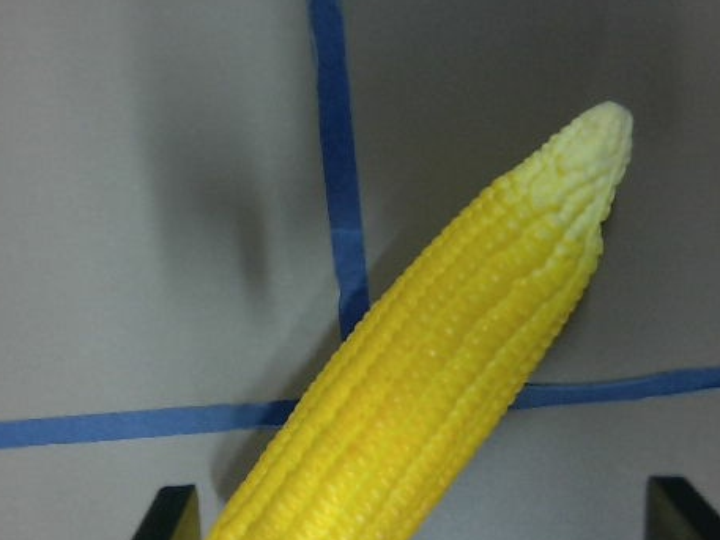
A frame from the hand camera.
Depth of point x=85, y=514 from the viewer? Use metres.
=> 0.256 metres
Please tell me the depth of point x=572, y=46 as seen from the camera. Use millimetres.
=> 212 millimetres
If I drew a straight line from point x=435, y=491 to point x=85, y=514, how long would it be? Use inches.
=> 5.1 inches
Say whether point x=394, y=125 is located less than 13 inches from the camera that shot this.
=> yes
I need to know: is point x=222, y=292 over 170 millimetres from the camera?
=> yes
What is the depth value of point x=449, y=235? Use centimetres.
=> 20.0 centimetres
